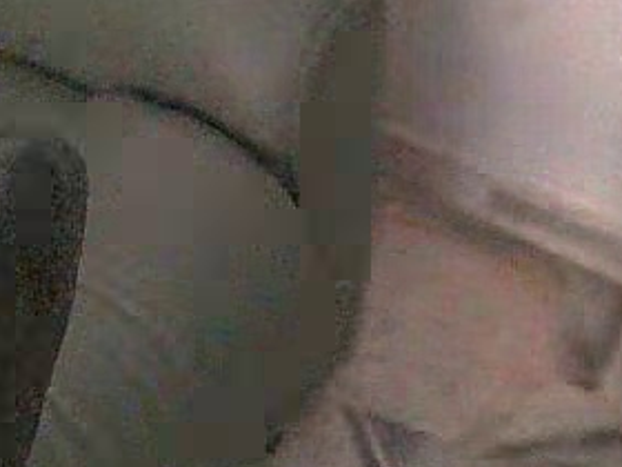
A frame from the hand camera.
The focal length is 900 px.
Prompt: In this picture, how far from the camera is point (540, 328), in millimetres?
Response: Approximately 1115 mm.

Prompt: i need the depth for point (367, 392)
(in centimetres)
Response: The depth is 104.6 cm.

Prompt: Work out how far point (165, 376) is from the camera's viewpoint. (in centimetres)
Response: 61.0 cm or so.

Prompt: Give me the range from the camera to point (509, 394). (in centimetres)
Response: It's roughly 104.1 cm from the lens.

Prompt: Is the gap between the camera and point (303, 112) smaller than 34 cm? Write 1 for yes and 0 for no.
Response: 0

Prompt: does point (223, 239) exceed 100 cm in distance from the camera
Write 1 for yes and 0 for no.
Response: 0

